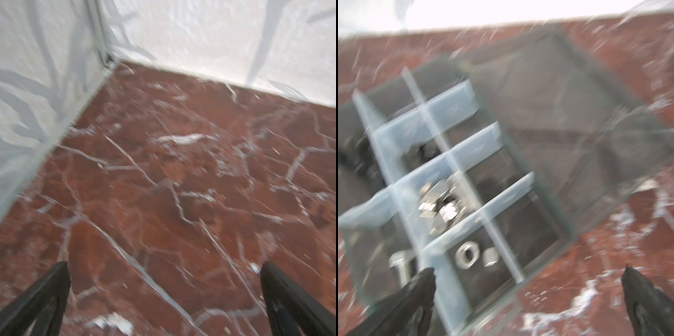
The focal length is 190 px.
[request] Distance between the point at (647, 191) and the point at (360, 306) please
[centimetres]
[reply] 37 centimetres
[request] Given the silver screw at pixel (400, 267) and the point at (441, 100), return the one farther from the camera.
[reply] the point at (441, 100)
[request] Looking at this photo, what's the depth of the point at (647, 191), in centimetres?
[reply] 23 centimetres
